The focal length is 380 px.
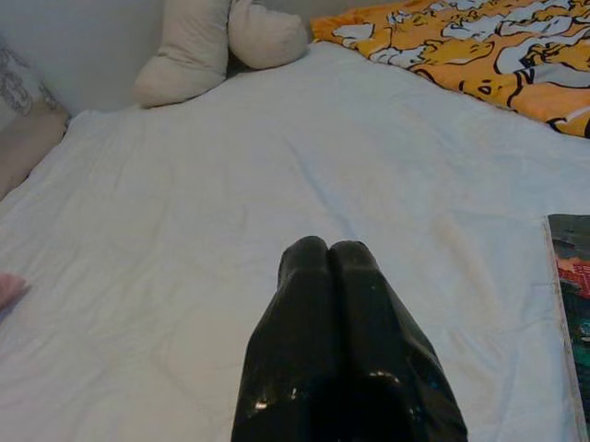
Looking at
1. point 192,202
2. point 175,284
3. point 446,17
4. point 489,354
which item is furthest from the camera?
point 446,17

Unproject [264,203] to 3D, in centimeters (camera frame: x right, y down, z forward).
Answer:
(-4.1, -2.0, 44.8)

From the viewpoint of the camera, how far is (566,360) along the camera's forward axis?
217 mm

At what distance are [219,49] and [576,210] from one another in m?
0.884

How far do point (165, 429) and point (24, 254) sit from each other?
369mm

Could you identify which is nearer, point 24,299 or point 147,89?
point 24,299

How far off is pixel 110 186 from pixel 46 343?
1.078 feet

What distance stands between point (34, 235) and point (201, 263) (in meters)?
0.308

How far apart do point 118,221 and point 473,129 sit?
1.548 ft

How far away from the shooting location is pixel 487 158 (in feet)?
1.349

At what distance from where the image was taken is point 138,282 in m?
0.381

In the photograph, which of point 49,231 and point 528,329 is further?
point 49,231

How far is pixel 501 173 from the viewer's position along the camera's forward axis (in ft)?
1.253

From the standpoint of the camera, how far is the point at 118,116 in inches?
38.05

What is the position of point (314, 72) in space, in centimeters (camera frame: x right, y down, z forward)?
(3.6, -33.1, 83.9)

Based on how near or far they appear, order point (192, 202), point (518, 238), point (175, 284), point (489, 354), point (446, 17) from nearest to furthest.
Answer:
point (489, 354) → point (518, 238) → point (175, 284) → point (192, 202) → point (446, 17)

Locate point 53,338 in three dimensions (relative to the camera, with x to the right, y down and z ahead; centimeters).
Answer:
(-21.9, 10.5, 33.8)

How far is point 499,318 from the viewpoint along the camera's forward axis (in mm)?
247

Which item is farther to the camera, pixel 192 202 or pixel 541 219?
pixel 192 202

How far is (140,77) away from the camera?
3.049 ft

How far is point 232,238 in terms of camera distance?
0.407 m

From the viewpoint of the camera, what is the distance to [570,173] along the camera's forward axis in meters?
0.355

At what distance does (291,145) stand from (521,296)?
38.6 centimetres
